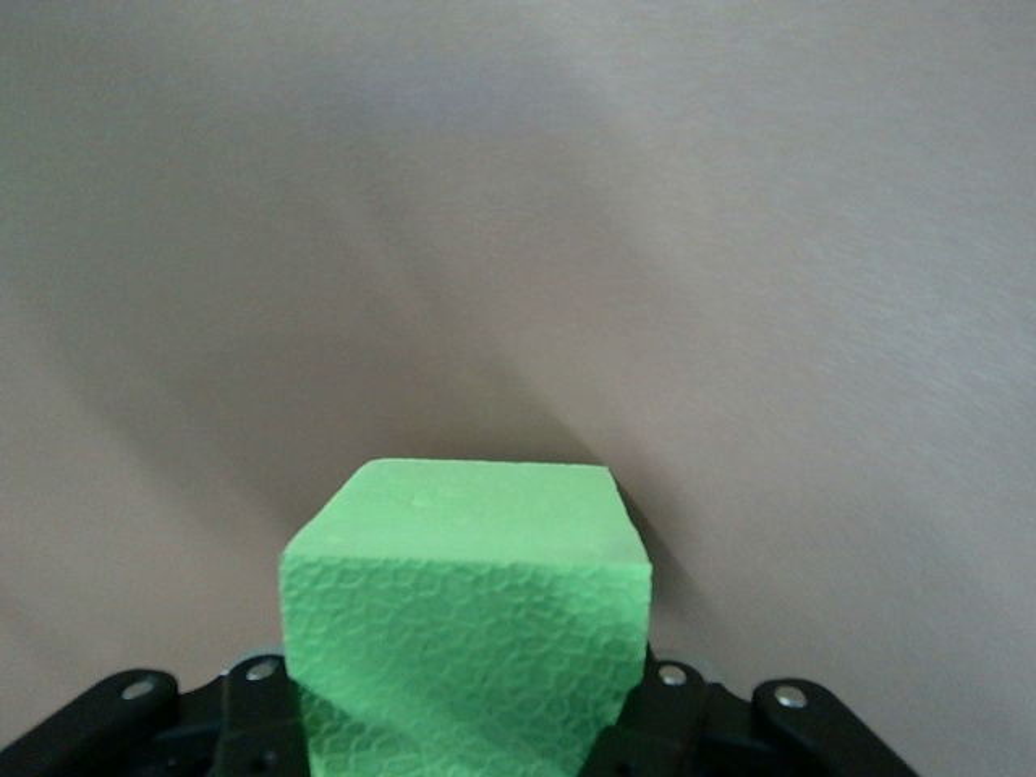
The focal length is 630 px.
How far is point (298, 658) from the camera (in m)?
0.109
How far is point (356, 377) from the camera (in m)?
0.169
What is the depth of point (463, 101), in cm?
14.6
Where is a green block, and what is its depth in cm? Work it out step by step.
Position in the image: (465, 599)
Edges: (284, 618), (646, 618)
Span in the image = 646 - 284 = 362 px
Physical span: about 6.3 cm
Distance from the camera = focal length * physical span / span in the image = 630 * 6.3 / 362 = 11.0 cm
